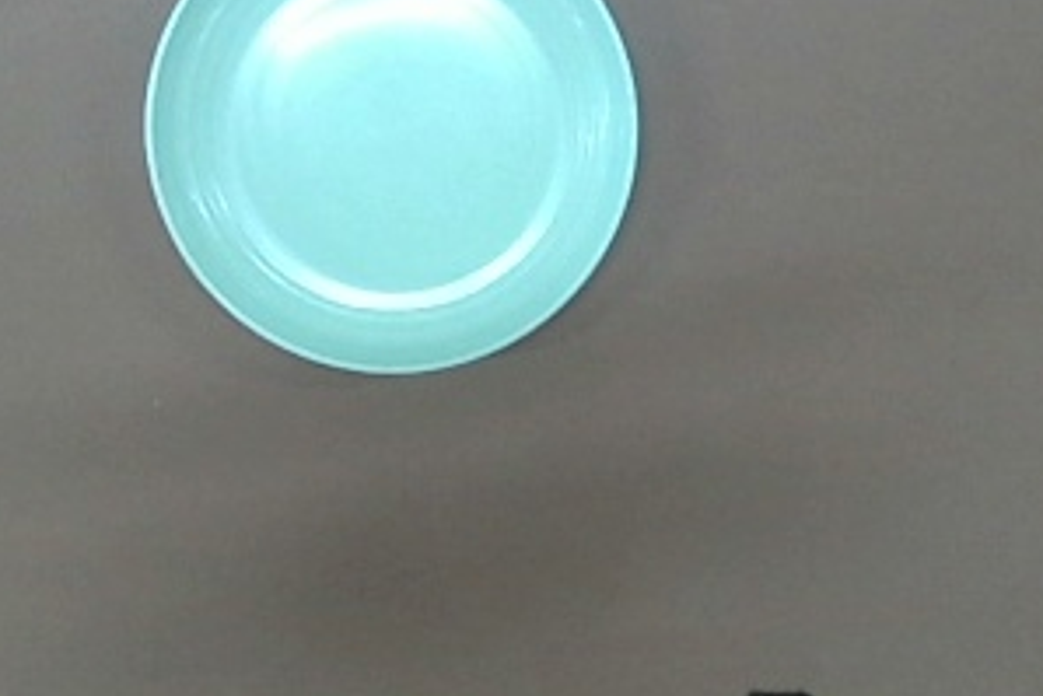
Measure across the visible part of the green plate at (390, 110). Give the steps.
Physical size ~ 19.5 cm
Edges: (148, 127), (635, 127)
Size in the image = 635 - 148 = 487 px
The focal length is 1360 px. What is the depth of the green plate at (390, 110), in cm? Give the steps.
Distance from the camera = focal length * physical size / size in the image = 1360 * 19.5 / 487 = 54.5 cm
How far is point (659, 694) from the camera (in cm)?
59.3
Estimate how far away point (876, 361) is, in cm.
57.8
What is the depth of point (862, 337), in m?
0.577
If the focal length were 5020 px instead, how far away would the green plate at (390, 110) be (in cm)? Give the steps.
Distance from the camera = focal length * physical size / size in the image = 5020 * 19.5 / 487 = 201.0 cm
